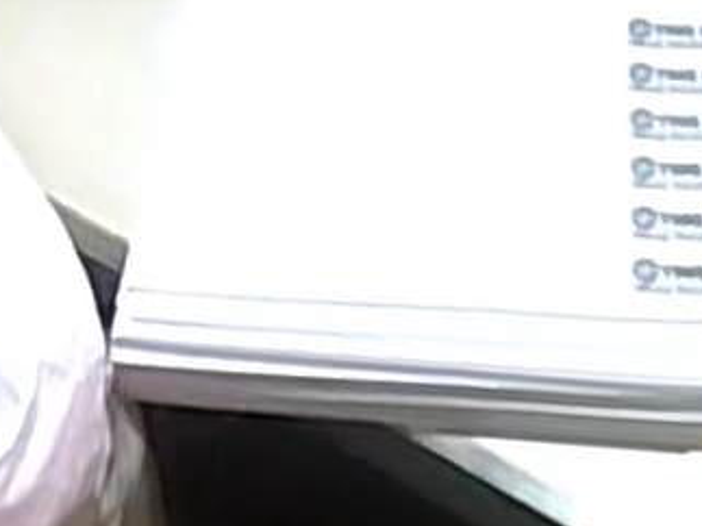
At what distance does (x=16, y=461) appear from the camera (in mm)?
420

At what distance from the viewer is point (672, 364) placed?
46.9 centimetres

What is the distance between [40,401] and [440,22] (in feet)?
0.640

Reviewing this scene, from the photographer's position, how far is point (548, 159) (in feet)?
1.645

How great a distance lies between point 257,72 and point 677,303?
16.0 cm

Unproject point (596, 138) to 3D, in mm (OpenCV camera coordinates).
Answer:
(80, -41, 502)

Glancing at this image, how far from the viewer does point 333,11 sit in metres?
0.534

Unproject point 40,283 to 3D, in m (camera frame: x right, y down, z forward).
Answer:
(-0.091, 0.006, 0.460)

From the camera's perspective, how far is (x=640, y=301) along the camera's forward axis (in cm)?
47.2

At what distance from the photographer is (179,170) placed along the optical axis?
504mm

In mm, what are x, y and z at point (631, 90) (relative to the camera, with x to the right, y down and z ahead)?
(94, -58, 511)

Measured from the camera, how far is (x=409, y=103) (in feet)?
1.692

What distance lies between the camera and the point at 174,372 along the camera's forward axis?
1.591 feet

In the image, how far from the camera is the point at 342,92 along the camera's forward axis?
0.518m
